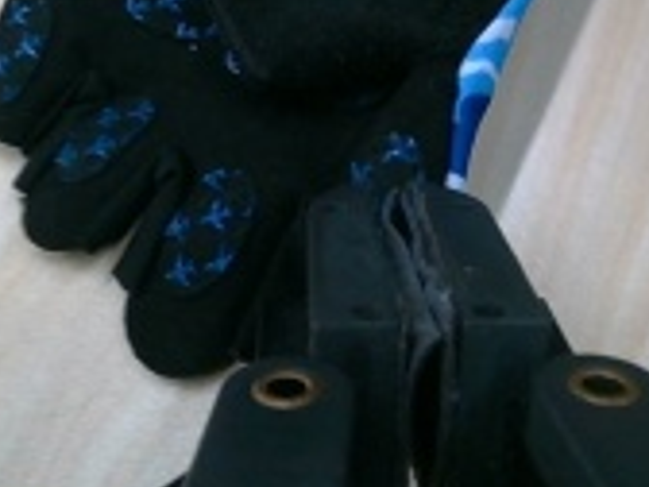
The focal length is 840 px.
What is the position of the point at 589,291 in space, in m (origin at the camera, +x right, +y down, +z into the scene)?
(0.037, 0.007, 0.117)

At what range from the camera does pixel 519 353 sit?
0.239 feet

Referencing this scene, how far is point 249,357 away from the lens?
11.5 centimetres

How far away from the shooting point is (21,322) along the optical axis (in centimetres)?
12.8

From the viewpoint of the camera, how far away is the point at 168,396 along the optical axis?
0.120m

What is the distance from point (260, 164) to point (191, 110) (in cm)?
1.6

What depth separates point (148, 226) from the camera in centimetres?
12.5

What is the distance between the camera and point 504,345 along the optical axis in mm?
73

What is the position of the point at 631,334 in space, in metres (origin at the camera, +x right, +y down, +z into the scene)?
(0.042, 0.012, 0.114)

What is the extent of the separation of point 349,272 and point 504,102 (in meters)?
0.060

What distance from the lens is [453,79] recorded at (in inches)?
4.84

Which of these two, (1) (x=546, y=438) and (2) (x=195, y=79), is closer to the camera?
(1) (x=546, y=438)

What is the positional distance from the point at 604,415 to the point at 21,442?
3.39 inches

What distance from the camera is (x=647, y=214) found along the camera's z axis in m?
0.121

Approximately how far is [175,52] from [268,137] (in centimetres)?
2.3

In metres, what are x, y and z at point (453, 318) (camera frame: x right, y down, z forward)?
(0.011, 0.007, 0.075)

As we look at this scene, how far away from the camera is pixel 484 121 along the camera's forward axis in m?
0.130

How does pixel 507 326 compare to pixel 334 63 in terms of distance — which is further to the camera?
pixel 334 63

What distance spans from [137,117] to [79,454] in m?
0.051

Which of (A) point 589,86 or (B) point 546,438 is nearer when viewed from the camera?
(B) point 546,438
